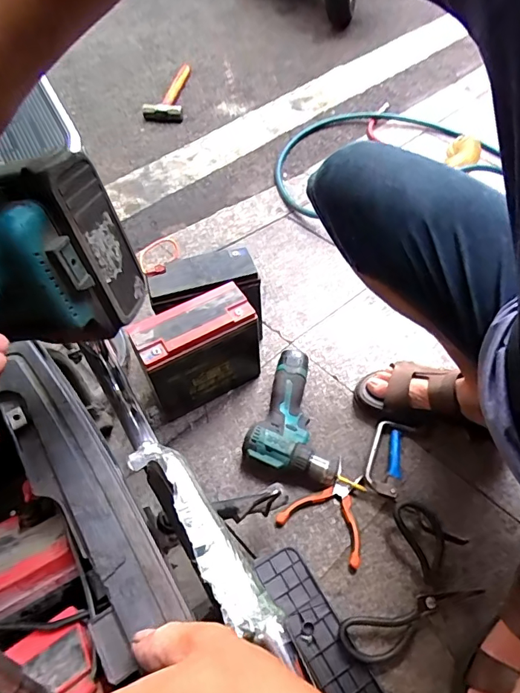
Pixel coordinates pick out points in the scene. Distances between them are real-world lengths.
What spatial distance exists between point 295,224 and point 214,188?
0.267 m

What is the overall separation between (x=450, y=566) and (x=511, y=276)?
38.6 cm

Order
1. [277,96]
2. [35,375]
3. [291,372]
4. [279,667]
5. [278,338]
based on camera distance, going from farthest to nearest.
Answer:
[277,96] > [278,338] > [291,372] > [35,375] > [279,667]

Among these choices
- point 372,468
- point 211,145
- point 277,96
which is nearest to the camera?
point 372,468

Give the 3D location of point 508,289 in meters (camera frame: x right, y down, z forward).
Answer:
(0.266, -0.060, 0.483)

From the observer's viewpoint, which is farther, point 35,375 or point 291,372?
point 291,372

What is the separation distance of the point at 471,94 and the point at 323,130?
52.6cm

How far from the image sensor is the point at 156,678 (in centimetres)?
21.1

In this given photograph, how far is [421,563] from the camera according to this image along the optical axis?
0.611 m

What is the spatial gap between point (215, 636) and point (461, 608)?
0.485 metres

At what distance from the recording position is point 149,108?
139.7 centimetres

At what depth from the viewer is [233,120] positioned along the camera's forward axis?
1.374m

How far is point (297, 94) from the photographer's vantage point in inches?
57.74

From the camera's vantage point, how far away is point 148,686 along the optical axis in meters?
0.208

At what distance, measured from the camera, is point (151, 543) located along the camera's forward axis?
0.310 metres

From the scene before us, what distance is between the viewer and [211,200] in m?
1.174

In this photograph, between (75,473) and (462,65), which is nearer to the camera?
(75,473)

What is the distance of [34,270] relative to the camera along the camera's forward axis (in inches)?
9.40

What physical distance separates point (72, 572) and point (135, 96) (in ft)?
4.823

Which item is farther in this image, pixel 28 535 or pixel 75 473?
pixel 28 535

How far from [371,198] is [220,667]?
449 mm

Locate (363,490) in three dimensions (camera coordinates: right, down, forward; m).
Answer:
(0.152, 0.211, 0.664)

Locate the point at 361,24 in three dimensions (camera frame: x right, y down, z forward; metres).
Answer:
(0.390, -1.231, 1.724)
